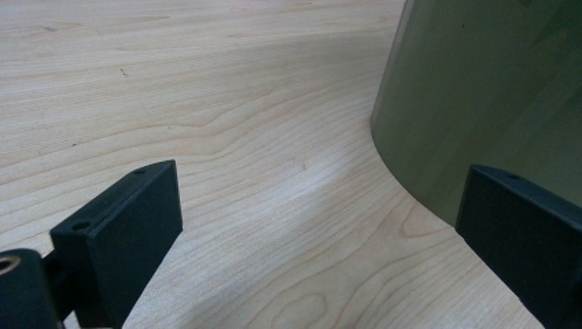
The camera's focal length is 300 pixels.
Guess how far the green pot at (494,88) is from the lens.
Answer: 0.115 m
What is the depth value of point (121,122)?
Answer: 0.172 m
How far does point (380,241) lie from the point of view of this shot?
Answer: 0.142 m
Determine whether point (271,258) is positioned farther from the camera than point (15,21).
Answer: no
